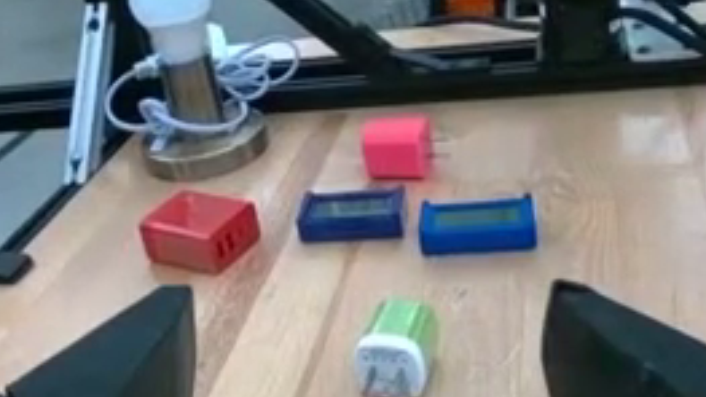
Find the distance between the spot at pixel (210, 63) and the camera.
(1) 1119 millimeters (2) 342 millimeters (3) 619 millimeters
(3) 619 millimeters
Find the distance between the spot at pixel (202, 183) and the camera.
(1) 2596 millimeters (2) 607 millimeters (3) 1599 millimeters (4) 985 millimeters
(2) 607 millimeters
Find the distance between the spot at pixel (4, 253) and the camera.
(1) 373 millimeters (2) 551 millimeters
(2) 551 millimeters
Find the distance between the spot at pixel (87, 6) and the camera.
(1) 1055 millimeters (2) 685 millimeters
(2) 685 millimeters
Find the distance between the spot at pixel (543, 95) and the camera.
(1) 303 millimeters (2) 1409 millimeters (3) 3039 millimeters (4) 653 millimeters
(4) 653 millimeters
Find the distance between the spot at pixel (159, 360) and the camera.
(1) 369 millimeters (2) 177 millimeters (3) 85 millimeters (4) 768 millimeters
(3) 85 millimeters
